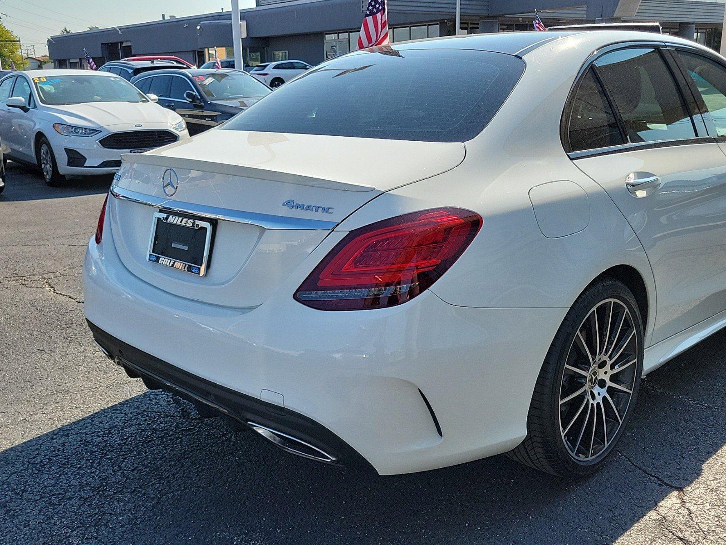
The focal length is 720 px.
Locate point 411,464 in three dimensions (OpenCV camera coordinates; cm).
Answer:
(15, 58, 216)

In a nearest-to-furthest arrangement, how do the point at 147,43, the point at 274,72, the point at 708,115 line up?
the point at 708,115
the point at 274,72
the point at 147,43

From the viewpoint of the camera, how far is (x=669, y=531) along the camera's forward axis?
243 cm

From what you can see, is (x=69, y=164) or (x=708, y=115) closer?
(x=708, y=115)

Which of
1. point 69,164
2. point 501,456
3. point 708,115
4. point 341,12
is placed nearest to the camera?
point 501,456

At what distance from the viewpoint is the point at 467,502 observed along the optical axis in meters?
2.60

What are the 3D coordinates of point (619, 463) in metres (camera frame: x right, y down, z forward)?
(1.02, 0.76, 2.86)

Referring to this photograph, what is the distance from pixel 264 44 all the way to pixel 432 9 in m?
20.5

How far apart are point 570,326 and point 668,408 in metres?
1.27

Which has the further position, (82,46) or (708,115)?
(82,46)

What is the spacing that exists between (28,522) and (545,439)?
5.93 ft

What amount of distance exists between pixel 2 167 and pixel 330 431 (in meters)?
8.55

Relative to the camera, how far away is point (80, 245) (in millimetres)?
6480

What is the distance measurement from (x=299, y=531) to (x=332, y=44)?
43.7 meters

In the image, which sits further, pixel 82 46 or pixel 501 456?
pixel 82 46

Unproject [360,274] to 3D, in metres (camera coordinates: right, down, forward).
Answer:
(-0.01, 0.01, 2.05)

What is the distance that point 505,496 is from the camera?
2.64 m

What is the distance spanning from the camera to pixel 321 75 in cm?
333

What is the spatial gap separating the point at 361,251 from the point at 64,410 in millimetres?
1985

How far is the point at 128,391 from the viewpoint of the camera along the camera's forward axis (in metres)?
3.51

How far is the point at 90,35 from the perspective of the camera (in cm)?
6288

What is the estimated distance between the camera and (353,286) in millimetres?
2049

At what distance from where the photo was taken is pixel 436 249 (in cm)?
206
